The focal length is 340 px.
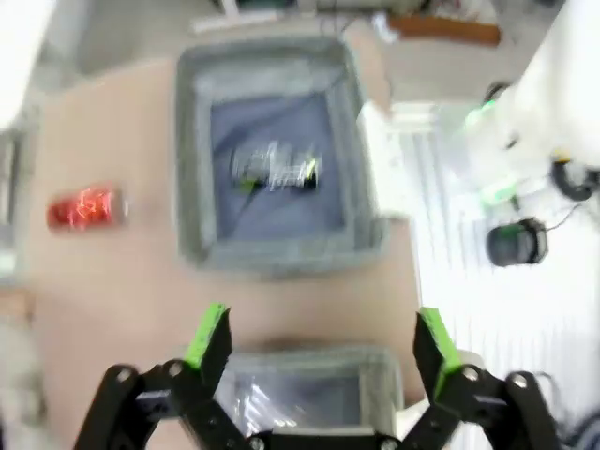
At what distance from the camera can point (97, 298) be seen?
425 millimetres

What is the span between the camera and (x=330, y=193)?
0.429 meters

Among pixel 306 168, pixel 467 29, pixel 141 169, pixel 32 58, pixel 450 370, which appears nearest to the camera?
pixel 450 370

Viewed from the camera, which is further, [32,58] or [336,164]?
[32,58]

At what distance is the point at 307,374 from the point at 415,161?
412 millimetres

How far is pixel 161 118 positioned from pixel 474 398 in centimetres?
50.3

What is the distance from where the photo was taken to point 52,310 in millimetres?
423

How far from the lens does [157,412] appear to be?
0.300 feet

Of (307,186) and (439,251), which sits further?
(439,251)

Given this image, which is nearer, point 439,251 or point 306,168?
point 306,168

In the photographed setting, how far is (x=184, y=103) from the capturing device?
1.249 feet

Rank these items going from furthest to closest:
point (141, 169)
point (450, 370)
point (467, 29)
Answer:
1. point (467, 29)
2. point (141, 169)
3. point (450, 370)

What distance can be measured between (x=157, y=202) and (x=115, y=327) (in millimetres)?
189

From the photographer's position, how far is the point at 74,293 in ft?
1.399

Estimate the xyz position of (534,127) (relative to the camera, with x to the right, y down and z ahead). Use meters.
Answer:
(0.302, -0.132, 0.349)

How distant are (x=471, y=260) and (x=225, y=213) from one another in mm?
435

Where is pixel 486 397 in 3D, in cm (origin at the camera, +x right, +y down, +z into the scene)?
(5.5, 5.0, 8.2)

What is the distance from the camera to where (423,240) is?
57.0 centimetres

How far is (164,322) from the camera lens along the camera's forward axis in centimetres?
42.0

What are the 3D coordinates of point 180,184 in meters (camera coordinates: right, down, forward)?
(-0.129, -0.050, 0.351)

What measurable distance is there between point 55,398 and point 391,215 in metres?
0.579

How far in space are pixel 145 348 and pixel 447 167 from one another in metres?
0.579

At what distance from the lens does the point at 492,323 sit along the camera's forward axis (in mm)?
546
